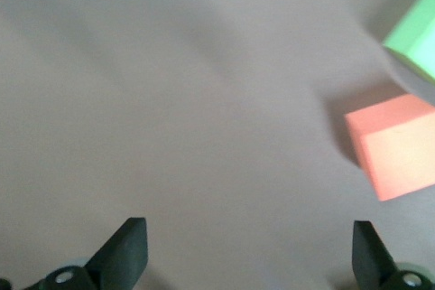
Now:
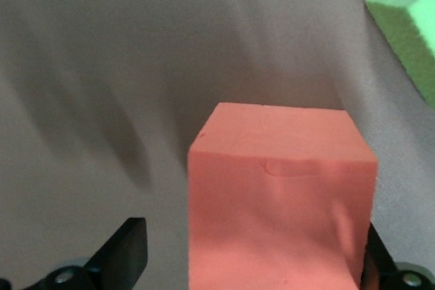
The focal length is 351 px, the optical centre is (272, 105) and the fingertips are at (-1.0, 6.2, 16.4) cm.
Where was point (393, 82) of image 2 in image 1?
[408, 78]
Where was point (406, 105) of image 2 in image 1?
[418, 87]
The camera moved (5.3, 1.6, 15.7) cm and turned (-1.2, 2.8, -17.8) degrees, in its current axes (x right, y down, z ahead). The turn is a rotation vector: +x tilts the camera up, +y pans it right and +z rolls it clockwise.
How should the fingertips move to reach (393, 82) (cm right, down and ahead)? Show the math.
In image 1: (408, 78)
Lens distortion: small
Without the rotation = (408, 78) rotated by (1.2, -2.8, 17.8) degrees = (392, 111)
Disparity in y = 111 − 82 = 29 px
Pixels from centre = 111 − 105 = 6 px
Depth = (focal length × move down − pixels from centre × move ahead) ÷ disparity = (351 × 1.6 − 6 × 15.7) ÷ 29 = (561.6 − 94.2) ÷ 29 = 467.4 ÷ 29 = 16.1 cm
Right of the camera = (x − centre x) × depth ÷ focal length = (393 − 272) × 16.1 ÷ 351 = 5.6 cm
Down from the camera = (y − centre y) × depth ÷ focal length = (82 − 105) × 16.1 ÷ 351 = -1.1 cm
Offset = (right, down, depth) − fingertips = (5.6, -1.1, 16.1) − (-1.0, 6.2, 16.4) = (6.6, -7.3, -0.3) cm
If I closed now, would that point be between the fingertips? no
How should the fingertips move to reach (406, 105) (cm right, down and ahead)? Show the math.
In image 1: (418, 87)
Lens distortion: small
Without the rotation = (418, 87) rotated by (1.2, -2.8, 17.8) degrees = (398, 122)
Disparity in y = 122 − 105 = 17 px
Pixels from centre = 122 − 105 = 17 px
Depth = (focal length × move down − pixels from centre × move ahead) ÷ disparity = (351 × 1.6 − 17 × 15.7) ÷ 17 = (561.6 − 266.9) ÷ 17 = 294.7 ÷ 17 = 17.3 cm
Right of the camera = (x − centre x) × depth ÷ focal length = (406 − 272) × 17.3 ÷ 351 = 6.6 cm
Down from the camera = (y − centre y) × depth ÷ focal length = (105 − 105) × 17.3 ÷ 351 = 0.0 cm
Offset = (right, down, depth) − fingertips = (6.6, 0.0, 17.3) − (-1.0, 6.2, 16.4) = (7.6, -6.2, 0.9) cm
If I closed now, would that point be between the fingertips? no
